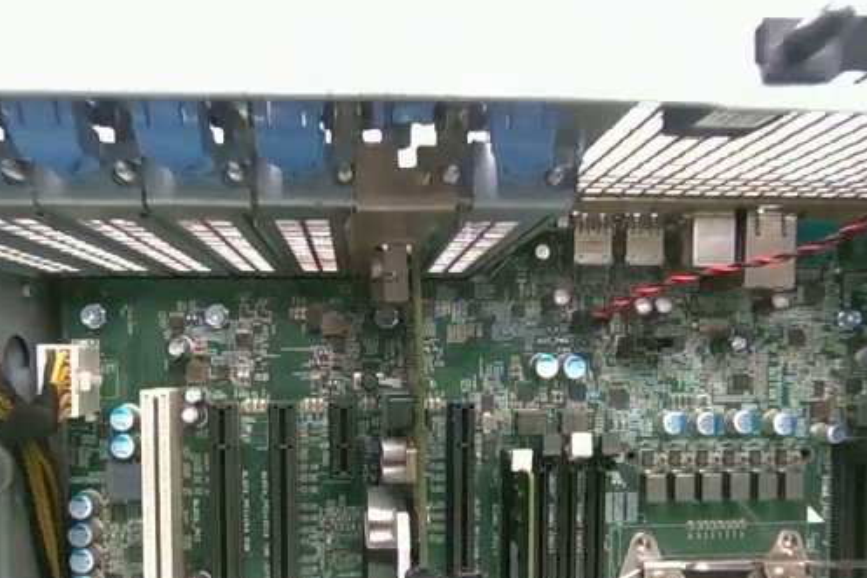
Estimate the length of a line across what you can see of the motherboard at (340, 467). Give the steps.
Actual size ≈ 27.5 cm
Edge pixels: (68, 467), (832, 467)
Size in pixels = 832 - 68 = 764 px
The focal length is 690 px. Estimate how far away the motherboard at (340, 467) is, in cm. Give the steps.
Depth = focal length × actual size / size in pixels = 690 × 27.5 / 764 = 24.8 cm
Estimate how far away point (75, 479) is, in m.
0.23
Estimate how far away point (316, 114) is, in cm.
11.6
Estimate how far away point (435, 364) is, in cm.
24.2
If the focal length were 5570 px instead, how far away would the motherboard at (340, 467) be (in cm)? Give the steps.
Depth = focal length × actual size / size in pixels = 5570 × 27.5 / 764 = 200.5 cm
